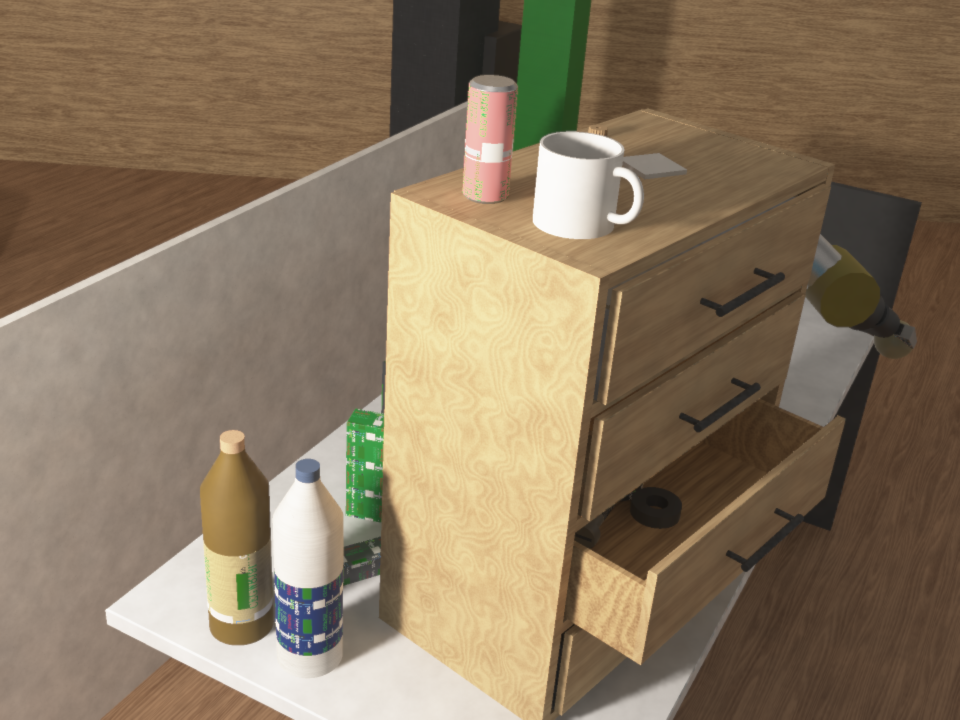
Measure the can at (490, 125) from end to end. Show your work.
Physical size ≈ 14.0 cm
Opposite edges: (484, 203), (494, 75)
Apparent size = √((494 - 484)² + (203 - 75)²) = 128 px
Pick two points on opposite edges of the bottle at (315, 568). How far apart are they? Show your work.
Physical size ≈ 8.5 cm
Opposite edges: (274, 568), (342, 568)
Apparent size = 342 - 274 = 68 px
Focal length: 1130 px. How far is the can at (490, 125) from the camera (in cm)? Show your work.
Distance from the camera = focal length · physical size / apparent size = 1130 · 14.0 / 128 = 123.6 cm
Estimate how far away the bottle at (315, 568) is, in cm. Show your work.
Distance from the camera = focal length · physical size / apparent size = 1130 · 8.5 / 68 = 141.2 cm
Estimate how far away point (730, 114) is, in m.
4.536
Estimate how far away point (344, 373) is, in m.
2.613
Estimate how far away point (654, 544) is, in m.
1.504
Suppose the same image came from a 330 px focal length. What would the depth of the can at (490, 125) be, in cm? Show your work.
Distance from the camera = focal length · physical size / apparent size = 330 · 14.0 / 128 = 36.1 cm
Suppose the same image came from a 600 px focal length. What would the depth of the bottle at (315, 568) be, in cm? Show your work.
Distance from the camera = focal length · physical size / apparent size = 600 · 8.5 / 68 = 75.0 cm
